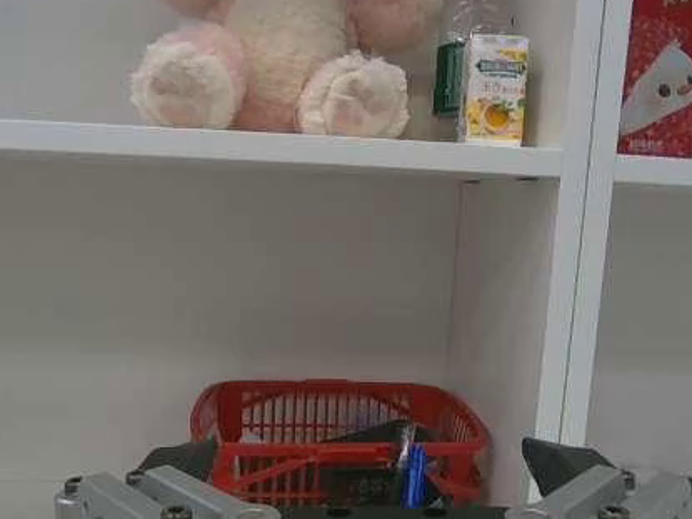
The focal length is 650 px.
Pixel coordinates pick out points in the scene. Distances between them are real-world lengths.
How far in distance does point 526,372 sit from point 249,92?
298 millimetres

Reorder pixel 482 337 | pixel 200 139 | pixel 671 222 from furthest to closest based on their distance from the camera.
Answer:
pixel 671 222 > pixel 482 337 > pixel 200 139

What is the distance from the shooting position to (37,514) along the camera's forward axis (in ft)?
1.96

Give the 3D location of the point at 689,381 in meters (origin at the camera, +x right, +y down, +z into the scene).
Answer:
(0.388, 0.138, 0.731)

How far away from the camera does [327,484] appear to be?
51.1cm

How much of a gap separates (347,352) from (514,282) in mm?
227

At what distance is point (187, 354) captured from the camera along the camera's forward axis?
668 mm

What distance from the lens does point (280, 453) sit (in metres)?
0.50

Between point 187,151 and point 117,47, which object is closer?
point 187,151

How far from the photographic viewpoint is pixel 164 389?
66.9 centimetres

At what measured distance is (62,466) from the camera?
0.67 meters

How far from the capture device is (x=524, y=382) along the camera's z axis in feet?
1.60

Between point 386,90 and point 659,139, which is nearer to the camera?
point 386,90

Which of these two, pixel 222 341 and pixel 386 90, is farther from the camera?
pixel 222 341

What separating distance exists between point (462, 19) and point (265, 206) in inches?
10.07

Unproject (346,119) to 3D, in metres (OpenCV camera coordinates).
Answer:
(0.000, -0.094, 0.448)

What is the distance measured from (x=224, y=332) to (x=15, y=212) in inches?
9.21

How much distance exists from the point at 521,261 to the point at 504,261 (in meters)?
0.04

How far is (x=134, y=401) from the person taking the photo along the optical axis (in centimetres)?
66.7

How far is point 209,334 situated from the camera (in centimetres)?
66.8

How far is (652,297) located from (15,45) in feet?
2.29

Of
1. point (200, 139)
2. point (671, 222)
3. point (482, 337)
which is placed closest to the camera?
point (200, 139)

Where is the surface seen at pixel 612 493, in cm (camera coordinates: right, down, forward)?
(6.1, 5.4, 14.7)
